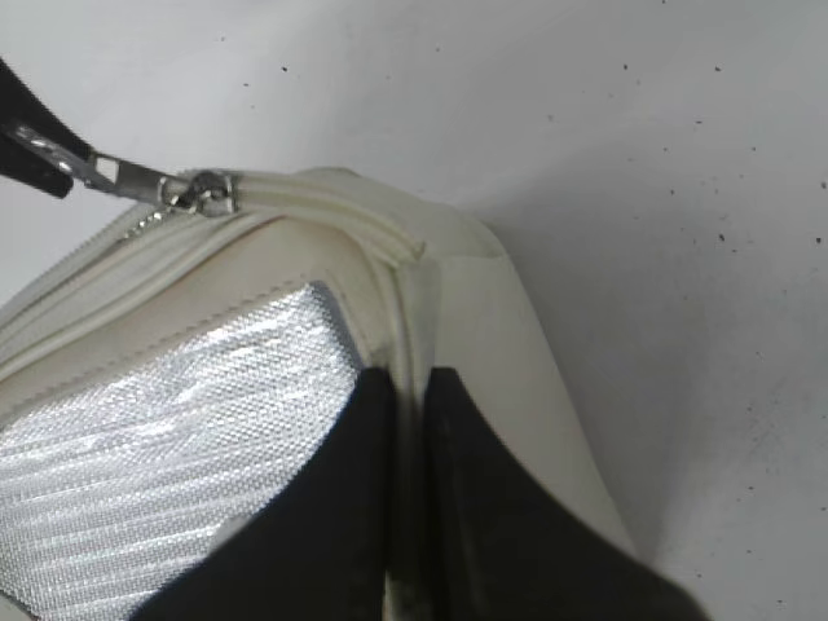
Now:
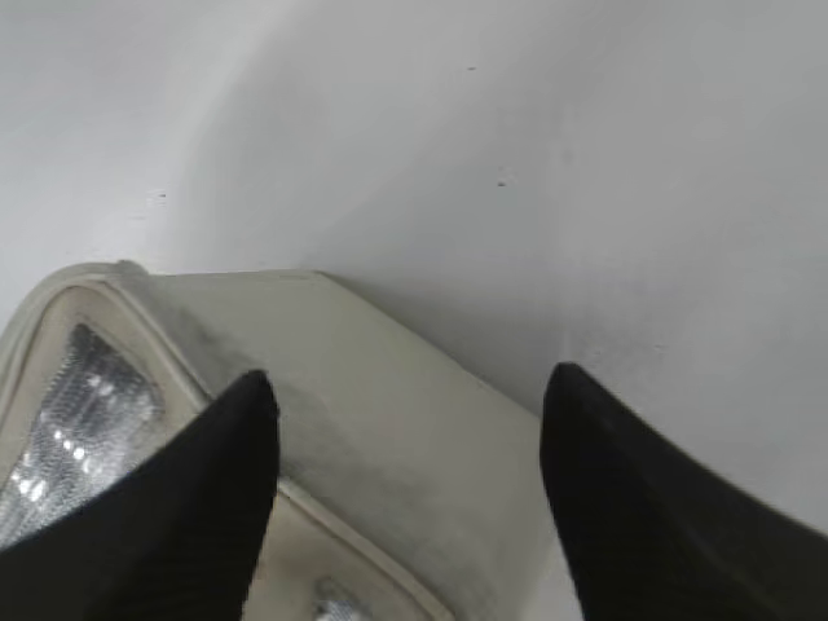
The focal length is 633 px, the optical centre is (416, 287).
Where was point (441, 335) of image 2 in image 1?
[595, 394]
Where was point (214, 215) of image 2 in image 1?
[370, 131]
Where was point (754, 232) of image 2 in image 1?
out of view
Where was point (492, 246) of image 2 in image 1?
[706, 324]
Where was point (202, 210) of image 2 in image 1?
[357, 118]
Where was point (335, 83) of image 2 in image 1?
[599, 42]
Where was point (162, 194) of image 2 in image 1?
[312, 76]
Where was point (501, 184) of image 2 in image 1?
[753, 259]
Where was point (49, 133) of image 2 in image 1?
out of view
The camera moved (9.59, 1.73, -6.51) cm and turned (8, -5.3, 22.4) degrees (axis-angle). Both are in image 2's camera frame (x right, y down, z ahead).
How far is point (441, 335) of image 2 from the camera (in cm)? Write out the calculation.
Match in image 1: (595, 394)
Lens distortion: small
Corrected for the turn = (595, 394) rotated by (-8, 5.3, -22.4) degrees = (711, 397)
Parallax in x = 711 − 441 = 270 px
Pixels from centre = 711 − 416 = 295 px
Depth = (focal length × move right − pixels from centre × move ahead) / parallax = (633 × 9.59 − 295 × (-6.51)) / 270 = (6070.47 − (-1920.45)) / 270 = 7990.92 / 270 = 29.6 cm
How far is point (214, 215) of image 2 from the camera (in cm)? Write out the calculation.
Match in image 1: (370, 131)
Lens distortion: small
Corrected for the turn = (370, 131) rotated by (-8, 5.3, -22.4) degrees = (390, 238)
Parallax in x = 390 − 214 = 176 px
Pixels from centre = 390 − 416 = -26 px
Depth = (focal length × move right − pixels from centre × move ahead) / parallax = (633 × 9.59 − (-26) × (-6.51)) / 176 = (6070.47 − 169.26) / 176 = 5901.21 / 176 = 33.5 cm
